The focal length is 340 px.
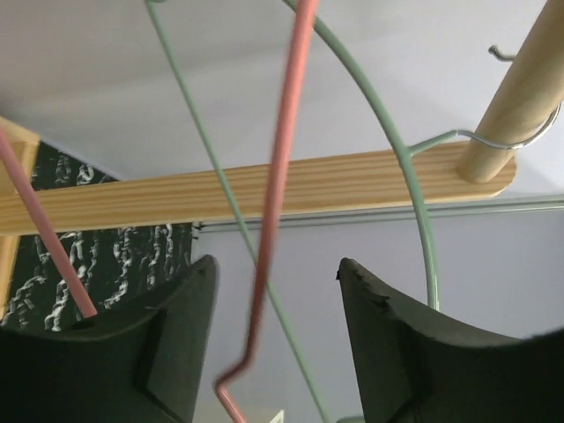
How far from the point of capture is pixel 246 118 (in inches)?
18.30

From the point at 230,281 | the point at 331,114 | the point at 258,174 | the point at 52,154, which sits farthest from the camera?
the point at 230,281

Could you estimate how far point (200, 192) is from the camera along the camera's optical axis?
1.079 ft

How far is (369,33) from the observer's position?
31.4 cm

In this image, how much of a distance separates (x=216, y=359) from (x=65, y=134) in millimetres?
677

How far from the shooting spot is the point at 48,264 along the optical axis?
1.683ft

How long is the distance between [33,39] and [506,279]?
95.7cm

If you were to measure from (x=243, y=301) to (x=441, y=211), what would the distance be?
0.572 meters

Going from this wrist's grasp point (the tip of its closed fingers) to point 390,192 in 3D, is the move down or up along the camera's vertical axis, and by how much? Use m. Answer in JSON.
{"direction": "up", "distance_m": 0.038}

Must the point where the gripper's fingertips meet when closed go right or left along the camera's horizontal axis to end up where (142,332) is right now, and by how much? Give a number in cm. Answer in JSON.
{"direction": "left", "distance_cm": 2.7}

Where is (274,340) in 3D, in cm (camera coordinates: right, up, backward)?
(-2.3, -33.2, -90.5)

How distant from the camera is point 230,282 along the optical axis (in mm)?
975

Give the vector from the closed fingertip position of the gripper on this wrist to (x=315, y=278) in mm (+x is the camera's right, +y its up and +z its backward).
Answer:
(89, -150, -769)

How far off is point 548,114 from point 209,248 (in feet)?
3.044

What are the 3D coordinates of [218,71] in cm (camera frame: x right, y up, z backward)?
(-7.0, 15.4, -36.8)

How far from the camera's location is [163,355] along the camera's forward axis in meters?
0.081

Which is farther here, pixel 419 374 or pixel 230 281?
pixel 230 281

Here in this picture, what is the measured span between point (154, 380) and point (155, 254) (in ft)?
2.432

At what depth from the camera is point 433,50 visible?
335mm

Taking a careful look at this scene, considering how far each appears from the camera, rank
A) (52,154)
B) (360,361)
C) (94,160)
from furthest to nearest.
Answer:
(94,160), (52,154), (360,361)

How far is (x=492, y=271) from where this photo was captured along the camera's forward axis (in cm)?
81.4

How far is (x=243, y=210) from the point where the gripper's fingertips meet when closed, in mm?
170

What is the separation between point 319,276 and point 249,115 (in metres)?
0.562

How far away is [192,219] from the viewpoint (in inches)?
13.07

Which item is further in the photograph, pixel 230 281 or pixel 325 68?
pixel 230 281

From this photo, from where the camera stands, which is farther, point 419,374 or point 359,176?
point 359,176

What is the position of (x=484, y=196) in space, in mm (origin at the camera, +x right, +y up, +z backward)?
(158, 15, -267)
